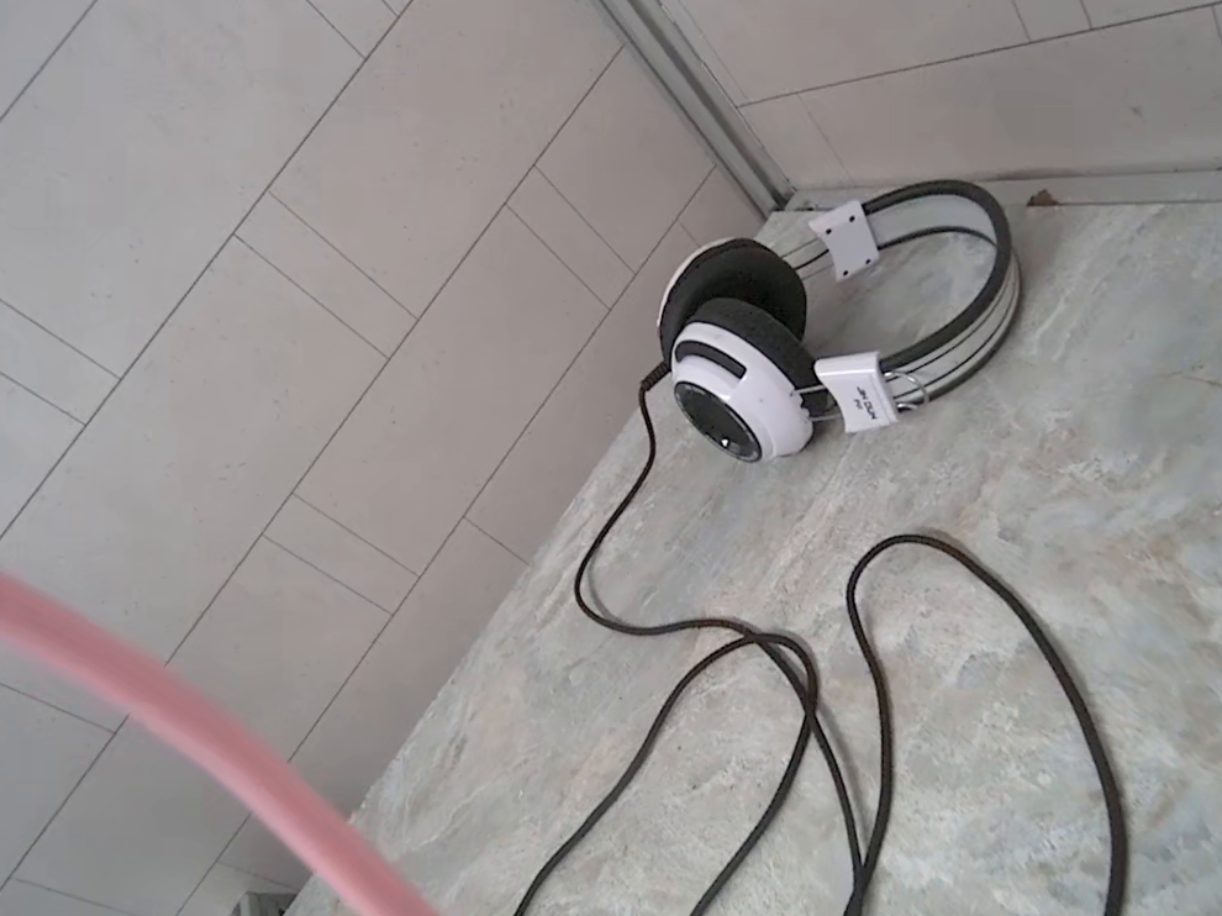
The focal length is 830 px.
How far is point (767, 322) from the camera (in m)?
0.469
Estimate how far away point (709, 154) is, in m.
0.739
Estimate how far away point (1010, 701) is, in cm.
34.8
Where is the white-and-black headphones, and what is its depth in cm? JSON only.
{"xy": [754, 388], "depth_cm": 46.8}
